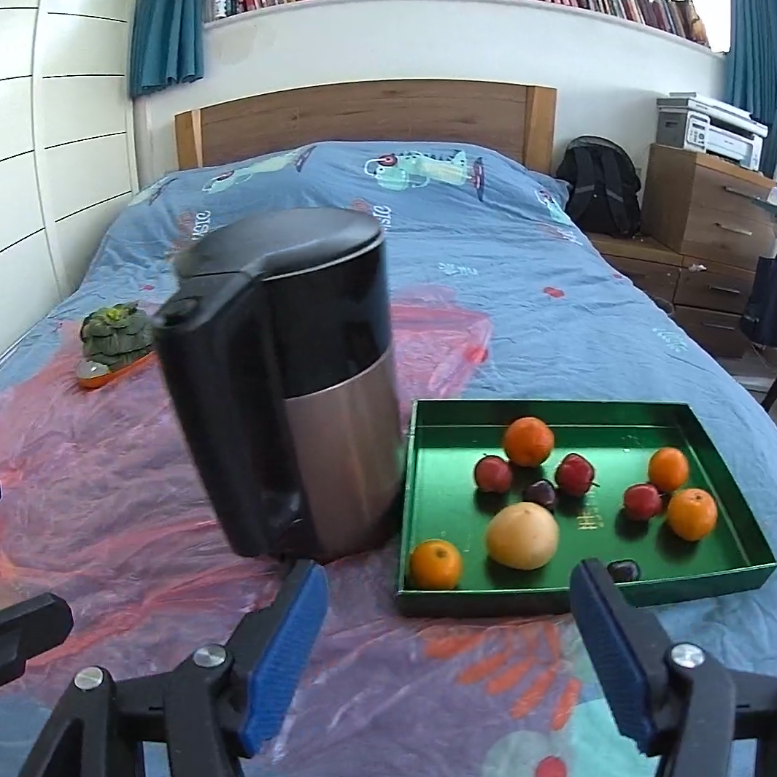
Query: What's nearer the camera in this picture, the kettle or the tray?
Result: The kettle
Query: Can I get the width of the large fruit located at x=524, y=533 in cm? Roughly is fine.
Result: 5 centimetres
Query: what is distance of the large fruit located at x=524, y=533 to the camera
Answer in cm. Roughly is fine.
Result: 31 centimetres
Query: how far away is the smooth orange located at x=689, y=511 from the kettle located at x=272, y=339
Answer in cm. Roughly is fine.
Result: 32 centimetres
Query: Could you estimate how far the smooth orange located at x=689, y=511 is from the camera in cm? Roughly is fine.
Result: 32 centimetres
